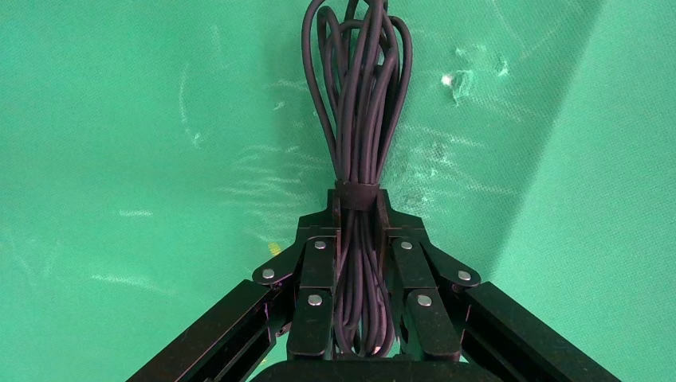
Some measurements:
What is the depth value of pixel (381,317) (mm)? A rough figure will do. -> 155 millimetres
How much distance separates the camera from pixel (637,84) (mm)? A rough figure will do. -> 154 millimetres
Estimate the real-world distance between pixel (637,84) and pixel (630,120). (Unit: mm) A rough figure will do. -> 16 millimetres
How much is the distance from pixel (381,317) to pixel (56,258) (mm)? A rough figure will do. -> 181 millimetres
